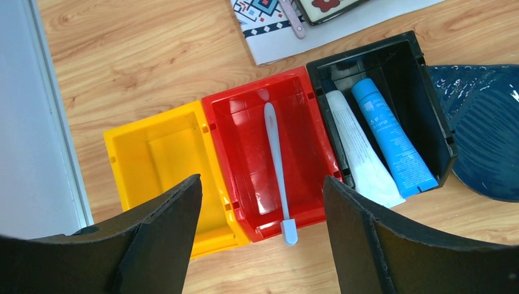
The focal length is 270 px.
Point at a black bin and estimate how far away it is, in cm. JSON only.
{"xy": [388, 61], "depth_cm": 32.6}
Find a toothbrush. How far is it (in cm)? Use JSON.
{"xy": [289, 229], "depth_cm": 29.1}
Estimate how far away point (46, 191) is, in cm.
38.8
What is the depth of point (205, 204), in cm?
36.4
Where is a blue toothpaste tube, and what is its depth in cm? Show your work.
Position in the image: (415, 180)
Edges: (353, 86), (421, 191)
Apparent size = sqrt((421 - 353)**2 + (191 - 86)**2) = 125 px
Real size ~ 14.6 cm
Depth = focal length * real size / apparent size = 270 * 14.6 / 125 = 31.5 cm
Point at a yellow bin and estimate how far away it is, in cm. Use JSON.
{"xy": [161, 147], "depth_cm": 37.2}
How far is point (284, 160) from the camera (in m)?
0.36
